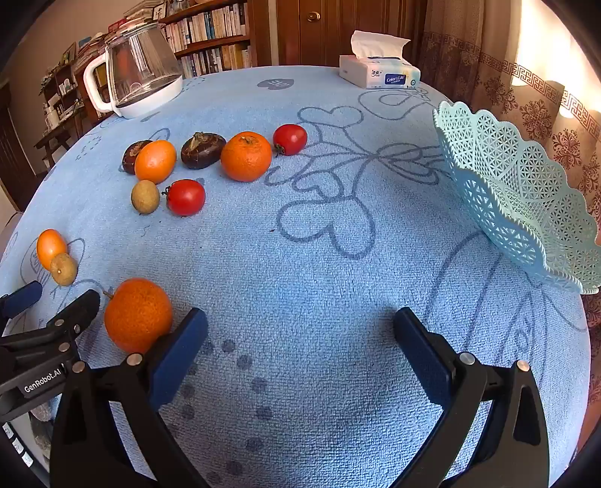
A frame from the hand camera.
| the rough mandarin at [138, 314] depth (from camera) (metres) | 0.081 |
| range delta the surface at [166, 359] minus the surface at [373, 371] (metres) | -0.026 |
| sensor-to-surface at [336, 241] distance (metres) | 0.135 |
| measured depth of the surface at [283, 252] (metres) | 0.132 |
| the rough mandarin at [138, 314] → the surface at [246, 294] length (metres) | 0.057 |
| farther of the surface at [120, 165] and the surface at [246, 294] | surface at [120, 165] |
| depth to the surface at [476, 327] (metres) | 0.098 |
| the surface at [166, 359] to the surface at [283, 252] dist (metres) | 0.085 |
